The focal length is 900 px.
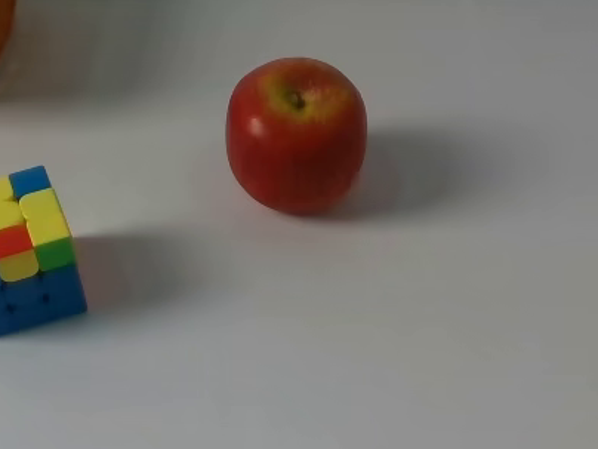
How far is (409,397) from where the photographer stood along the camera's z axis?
430mm

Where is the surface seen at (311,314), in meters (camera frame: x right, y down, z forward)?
(0.006, 0.046, 0.460)

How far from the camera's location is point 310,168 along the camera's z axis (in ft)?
1.519

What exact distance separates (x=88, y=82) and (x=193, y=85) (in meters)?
0.068

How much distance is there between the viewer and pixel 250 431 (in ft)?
1.358

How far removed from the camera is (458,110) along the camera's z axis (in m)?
0.571

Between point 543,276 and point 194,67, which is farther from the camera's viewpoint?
point 194,67

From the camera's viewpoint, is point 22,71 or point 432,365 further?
point 22,71

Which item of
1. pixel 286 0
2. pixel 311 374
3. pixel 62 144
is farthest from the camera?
pixel 286 0

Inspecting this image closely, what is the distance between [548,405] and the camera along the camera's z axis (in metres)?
0.431

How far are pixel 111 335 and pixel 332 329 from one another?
0.111 meters

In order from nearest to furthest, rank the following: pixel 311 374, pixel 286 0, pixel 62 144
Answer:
pixel 311 374 < pixel 62 144 < pixel 286 0

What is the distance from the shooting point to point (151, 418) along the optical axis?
41.6 centimetres

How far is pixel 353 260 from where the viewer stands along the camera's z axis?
485 millimetres

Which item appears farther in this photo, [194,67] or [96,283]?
[194,67]

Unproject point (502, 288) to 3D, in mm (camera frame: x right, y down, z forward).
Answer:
(106, 33, 477)

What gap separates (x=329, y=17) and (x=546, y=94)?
0.514ft

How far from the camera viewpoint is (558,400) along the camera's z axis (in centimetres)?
43.3

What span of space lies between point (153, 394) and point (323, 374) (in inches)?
3.25

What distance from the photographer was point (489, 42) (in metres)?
0.619

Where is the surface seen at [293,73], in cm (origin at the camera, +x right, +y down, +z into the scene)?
(-0.3, -7.8, 47.0)

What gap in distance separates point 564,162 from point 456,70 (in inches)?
3.95

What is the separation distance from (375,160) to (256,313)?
0.132 metres
